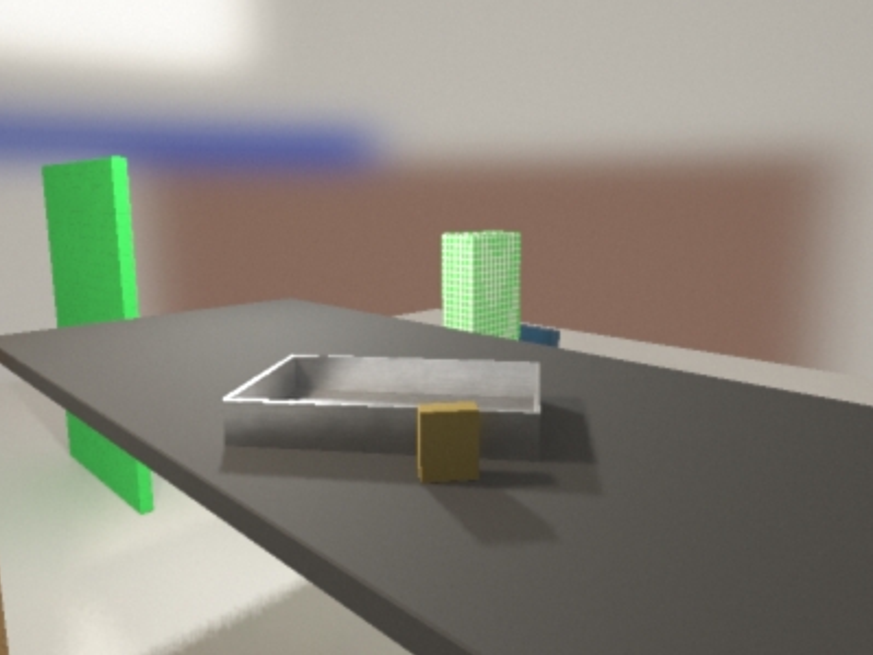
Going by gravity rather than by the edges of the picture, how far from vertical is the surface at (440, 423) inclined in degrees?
1

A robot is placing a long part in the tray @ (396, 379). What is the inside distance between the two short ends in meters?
0.31

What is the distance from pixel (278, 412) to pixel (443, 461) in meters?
0.18

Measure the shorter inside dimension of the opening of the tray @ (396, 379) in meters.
0.18

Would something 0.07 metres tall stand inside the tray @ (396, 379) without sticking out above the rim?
No.

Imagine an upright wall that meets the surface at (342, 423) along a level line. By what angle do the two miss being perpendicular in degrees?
90

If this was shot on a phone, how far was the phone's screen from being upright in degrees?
11

